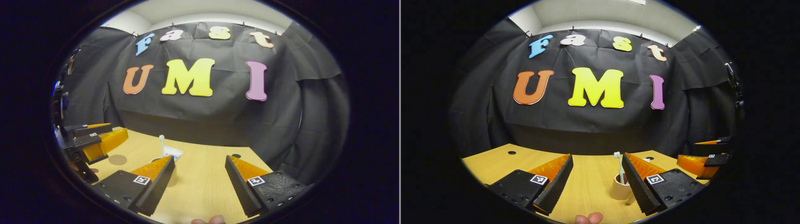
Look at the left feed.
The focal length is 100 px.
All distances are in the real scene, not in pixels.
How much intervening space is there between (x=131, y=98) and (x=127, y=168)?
0.798 meters

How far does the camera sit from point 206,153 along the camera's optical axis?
595 mm

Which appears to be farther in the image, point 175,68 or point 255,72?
point 175,68

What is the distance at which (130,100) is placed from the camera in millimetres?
821

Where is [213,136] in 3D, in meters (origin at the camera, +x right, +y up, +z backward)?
(0.101, -0.190, -0.737)

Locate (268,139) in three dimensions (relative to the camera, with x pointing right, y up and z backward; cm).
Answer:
(55.6, -22.8, -66.0)

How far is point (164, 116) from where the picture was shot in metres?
0.763

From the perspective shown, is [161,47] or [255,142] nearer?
[255,142]

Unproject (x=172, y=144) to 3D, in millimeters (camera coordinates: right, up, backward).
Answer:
(-208, -245, -682)

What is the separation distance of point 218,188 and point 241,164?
274 millimetres

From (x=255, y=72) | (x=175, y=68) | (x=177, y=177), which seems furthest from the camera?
(x=175, y=68)

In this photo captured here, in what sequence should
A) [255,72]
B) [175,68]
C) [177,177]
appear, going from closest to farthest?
[177,177] < [255,72] < [175,68]

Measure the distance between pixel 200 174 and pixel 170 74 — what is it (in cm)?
82.8

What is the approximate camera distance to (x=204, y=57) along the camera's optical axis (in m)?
0.719

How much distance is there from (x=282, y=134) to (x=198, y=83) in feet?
2.782

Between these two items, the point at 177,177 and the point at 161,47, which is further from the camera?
the point at 161,47

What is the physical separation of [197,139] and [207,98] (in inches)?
14.42

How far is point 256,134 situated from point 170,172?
75.9cm

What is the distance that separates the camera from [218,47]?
0.707 m

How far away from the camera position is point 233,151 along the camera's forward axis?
648 millimetres

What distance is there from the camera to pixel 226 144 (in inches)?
29.06

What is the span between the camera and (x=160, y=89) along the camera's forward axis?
30.69 inches

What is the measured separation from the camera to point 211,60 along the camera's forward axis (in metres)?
0.700
